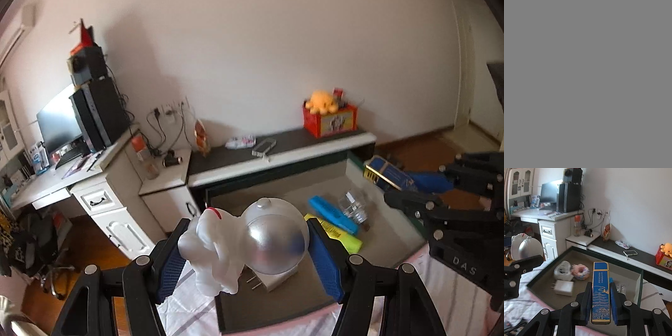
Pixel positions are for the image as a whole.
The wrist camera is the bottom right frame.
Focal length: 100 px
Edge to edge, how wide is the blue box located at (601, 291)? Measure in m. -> 0.018
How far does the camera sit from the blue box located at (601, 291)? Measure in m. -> 0.100
